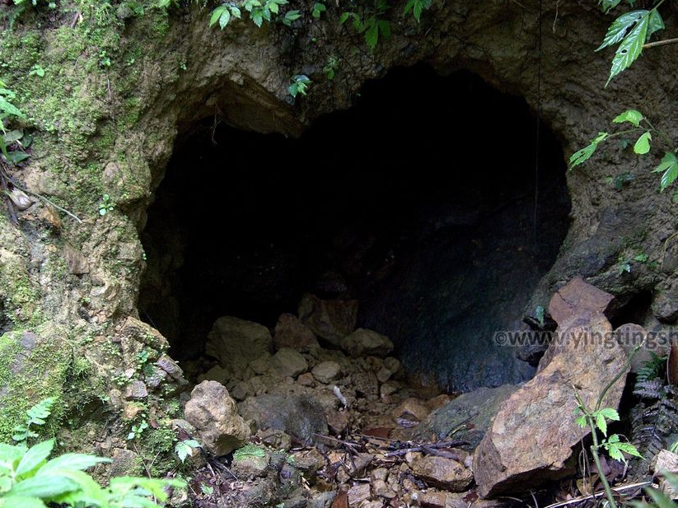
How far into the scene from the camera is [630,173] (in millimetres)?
4180

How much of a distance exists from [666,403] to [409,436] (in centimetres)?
190

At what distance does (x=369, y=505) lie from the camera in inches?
143

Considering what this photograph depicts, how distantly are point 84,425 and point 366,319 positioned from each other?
3.84 m

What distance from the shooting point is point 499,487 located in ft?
10.8

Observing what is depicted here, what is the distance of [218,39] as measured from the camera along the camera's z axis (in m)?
3.71

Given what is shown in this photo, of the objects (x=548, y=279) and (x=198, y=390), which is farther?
(x=548, y=279)

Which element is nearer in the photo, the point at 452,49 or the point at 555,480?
the point at 555,480

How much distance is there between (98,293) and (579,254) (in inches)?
132

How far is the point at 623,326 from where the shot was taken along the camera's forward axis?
3765mm

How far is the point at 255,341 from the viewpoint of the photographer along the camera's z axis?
5395mm

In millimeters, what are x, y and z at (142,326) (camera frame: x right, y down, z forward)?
(-1111, 410, 3207)

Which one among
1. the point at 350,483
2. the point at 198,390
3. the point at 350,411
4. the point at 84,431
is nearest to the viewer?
the point at 84,431

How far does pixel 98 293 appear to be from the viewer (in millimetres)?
3106

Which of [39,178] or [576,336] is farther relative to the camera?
[576,336]

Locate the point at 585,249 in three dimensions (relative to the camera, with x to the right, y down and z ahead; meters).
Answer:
(1.84, -0.04, 4.29)

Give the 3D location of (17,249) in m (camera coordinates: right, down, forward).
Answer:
(-1.66, -0.02, 2.94)

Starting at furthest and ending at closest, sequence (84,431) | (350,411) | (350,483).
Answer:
(350,411), (350,483), (84,431)

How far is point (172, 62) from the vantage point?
141 inches

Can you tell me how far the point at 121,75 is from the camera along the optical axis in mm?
3393

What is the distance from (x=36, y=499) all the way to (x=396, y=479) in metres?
2.87

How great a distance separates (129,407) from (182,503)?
1.81 feet

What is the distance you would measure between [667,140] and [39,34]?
11.8 feet
